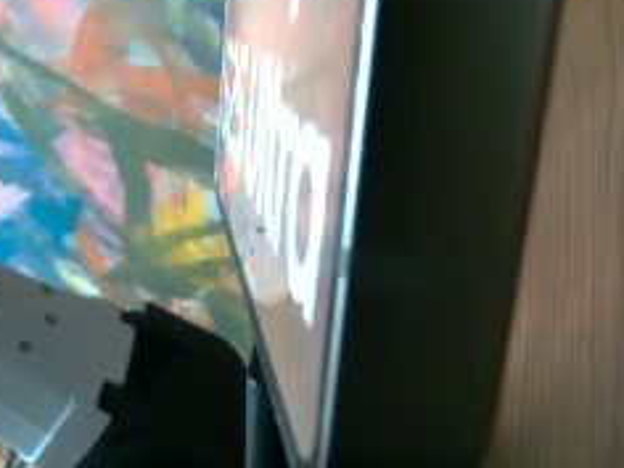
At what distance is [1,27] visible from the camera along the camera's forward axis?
1.03 metres

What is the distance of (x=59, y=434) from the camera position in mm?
339

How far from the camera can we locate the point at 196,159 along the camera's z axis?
3.764ft

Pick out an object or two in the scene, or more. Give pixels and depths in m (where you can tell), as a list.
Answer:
- phone [453, 117]: 0.038 m
- thin cable [255, 464]

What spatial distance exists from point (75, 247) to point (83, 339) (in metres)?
1.03

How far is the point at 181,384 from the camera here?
372 mm

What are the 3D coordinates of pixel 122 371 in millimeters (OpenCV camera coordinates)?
(-81, 58, 359)

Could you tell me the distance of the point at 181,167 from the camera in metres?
1.17

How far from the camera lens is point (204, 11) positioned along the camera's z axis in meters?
0.95

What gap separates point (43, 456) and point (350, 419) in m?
0.33

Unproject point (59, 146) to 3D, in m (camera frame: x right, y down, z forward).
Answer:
(-0.354, -0.122, 1.178)

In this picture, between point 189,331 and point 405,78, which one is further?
point 189,331

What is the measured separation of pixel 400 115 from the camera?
0.126 ft

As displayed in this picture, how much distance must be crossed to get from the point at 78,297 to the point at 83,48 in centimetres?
72.9

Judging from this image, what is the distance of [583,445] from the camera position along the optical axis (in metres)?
0.35

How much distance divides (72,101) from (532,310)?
824mm

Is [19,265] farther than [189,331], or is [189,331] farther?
[19,265]

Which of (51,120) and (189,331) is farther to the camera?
(51,120)
